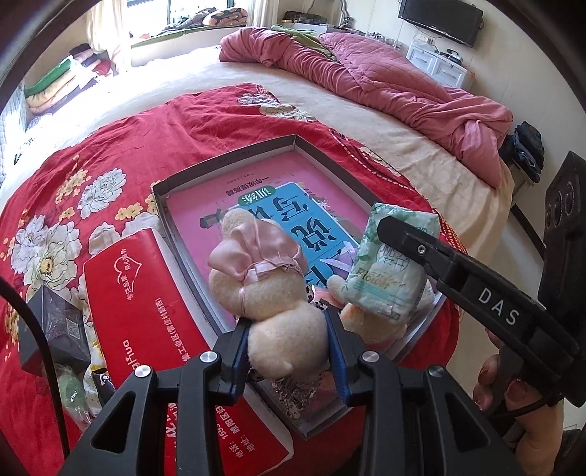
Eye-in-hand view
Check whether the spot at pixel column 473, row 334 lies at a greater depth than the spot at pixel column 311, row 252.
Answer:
yes
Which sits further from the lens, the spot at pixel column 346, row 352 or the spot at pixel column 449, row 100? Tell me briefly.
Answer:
The spot at pixel column 449, row 100, I'd say.
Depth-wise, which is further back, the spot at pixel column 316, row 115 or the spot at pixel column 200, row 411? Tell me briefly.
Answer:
The spot at pixel column 316, row 115, by depth.
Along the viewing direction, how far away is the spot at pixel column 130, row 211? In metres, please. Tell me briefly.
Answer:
It's about 0.243 m away.
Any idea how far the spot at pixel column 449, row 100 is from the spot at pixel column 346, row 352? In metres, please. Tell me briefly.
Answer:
Somewhere around 0.903 m.
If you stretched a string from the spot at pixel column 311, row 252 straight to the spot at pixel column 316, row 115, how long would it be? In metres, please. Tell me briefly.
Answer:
Roughly 0.375 m.
